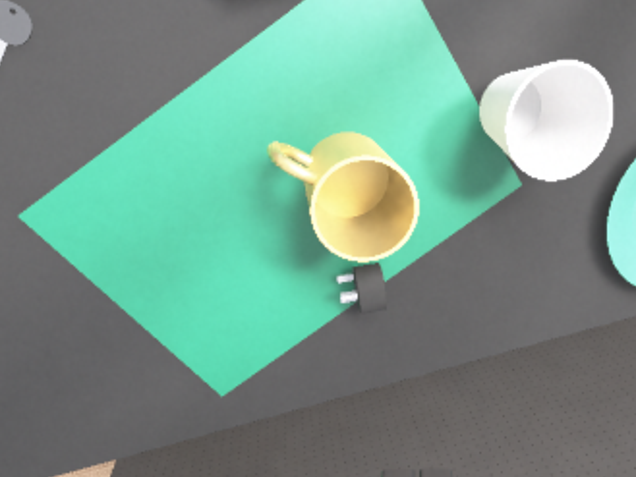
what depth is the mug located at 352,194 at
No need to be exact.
roughly 49 cm
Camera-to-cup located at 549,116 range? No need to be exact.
roughly 46 cm
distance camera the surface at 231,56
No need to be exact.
roughly 46 cm
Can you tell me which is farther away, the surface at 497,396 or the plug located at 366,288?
the surface at 497,396
